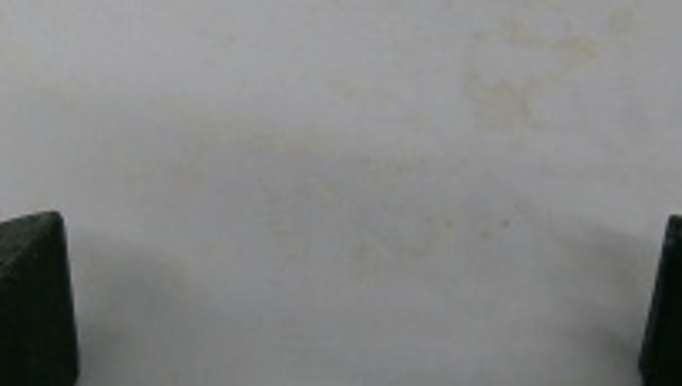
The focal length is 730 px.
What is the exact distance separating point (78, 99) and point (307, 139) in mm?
40

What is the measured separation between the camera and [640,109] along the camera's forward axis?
13.5cm

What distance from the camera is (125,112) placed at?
0.409 feet

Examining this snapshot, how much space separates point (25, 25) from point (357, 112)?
0.207 ft

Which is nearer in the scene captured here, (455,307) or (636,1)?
(455,307)

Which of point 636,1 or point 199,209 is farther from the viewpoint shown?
point 636,1

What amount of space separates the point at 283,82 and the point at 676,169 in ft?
0.229

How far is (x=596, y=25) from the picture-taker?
0.471ft

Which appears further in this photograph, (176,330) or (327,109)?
(327,109)

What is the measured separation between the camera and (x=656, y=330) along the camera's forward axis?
0.093m

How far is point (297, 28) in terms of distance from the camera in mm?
137

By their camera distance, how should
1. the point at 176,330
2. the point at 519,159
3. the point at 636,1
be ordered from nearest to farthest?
the point at 176,330
the point at 519,159
the point at 636,1

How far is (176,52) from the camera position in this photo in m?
0.132

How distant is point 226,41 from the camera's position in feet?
0.439

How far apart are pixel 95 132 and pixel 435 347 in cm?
6.6

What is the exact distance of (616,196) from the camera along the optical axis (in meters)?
0.126

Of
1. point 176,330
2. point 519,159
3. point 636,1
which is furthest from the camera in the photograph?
point 636,1

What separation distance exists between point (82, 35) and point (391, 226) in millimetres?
66

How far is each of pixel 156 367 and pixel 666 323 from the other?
69 millimetres

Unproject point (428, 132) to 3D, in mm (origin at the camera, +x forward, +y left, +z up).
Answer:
(128, -15, 10)

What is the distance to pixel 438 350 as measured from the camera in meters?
0.110

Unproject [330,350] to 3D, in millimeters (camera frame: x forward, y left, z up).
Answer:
(108, 2, -24)

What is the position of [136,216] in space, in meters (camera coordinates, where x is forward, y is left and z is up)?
(0.115, 0.033, -0.004)
